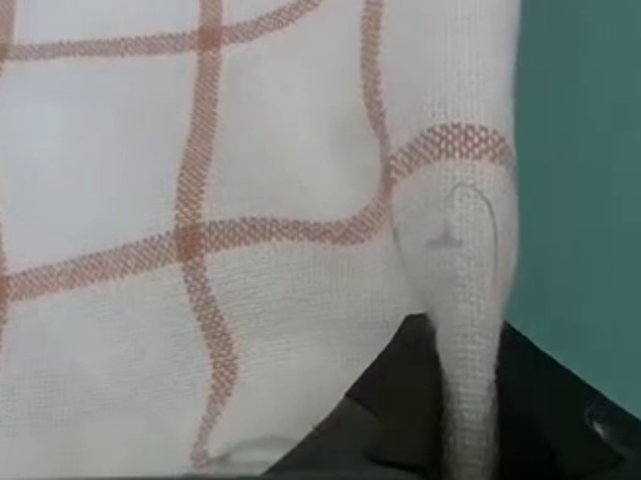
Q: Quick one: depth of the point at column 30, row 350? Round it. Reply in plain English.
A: The camera is separated from the point at column 30, row 350 by 16 cm.
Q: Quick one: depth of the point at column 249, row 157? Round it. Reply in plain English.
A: The camera is separated from the point at column 249, row 157 by 17 cm.
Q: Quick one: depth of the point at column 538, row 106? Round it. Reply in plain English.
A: The camera is separated from the point at column 538, row 106 by 19 cm.
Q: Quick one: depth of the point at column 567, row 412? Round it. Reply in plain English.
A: The camera is separated from the point at column 567, row 412 by 7 cm.
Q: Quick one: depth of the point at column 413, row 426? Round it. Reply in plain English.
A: The camera is separated from the point at column 413, row 426 by 7 cm.
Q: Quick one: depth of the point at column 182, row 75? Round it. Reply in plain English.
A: The camera is separated from the point at column 182, row 75 by 17 cm.
